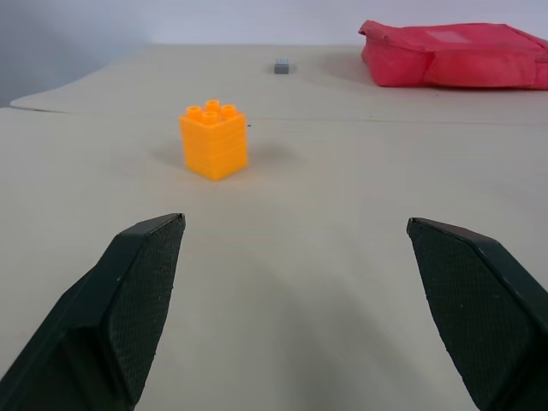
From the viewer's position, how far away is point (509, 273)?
6.6 cm

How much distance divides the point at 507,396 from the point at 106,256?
82mm

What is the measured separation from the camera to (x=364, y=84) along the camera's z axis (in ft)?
1.413

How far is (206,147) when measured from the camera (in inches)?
8.54

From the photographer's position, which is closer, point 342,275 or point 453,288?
point 453,288

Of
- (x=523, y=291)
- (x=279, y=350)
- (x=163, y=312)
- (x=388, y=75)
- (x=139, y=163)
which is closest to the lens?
(x=523, y=291)

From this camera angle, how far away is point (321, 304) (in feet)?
0.441

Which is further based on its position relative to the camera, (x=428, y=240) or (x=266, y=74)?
(x=266, y=74)

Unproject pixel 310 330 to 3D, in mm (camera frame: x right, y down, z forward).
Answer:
(13, 46, 125)

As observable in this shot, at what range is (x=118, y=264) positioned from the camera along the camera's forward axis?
0.217ft

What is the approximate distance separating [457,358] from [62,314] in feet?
0.267

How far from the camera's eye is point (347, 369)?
0.112 m

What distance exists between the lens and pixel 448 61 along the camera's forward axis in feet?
1.247

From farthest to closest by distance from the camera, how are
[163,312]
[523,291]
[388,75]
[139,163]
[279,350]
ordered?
[388,75], [139,163], [279,350], [163,312], [523,291]

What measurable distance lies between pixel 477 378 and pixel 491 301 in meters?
0.017

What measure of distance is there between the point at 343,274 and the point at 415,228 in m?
0.053

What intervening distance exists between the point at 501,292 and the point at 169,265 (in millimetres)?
74

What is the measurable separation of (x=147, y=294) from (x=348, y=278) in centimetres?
9.4

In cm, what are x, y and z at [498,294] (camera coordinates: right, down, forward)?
(4.3, 1.7, 6.4)

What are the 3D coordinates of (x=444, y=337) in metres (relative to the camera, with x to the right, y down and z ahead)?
(0.041, 0.032, 0.080)

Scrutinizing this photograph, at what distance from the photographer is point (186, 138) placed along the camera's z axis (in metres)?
0.227

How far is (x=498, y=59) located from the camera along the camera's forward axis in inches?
14.66

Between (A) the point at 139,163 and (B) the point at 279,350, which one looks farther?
(A) the point at 139,163
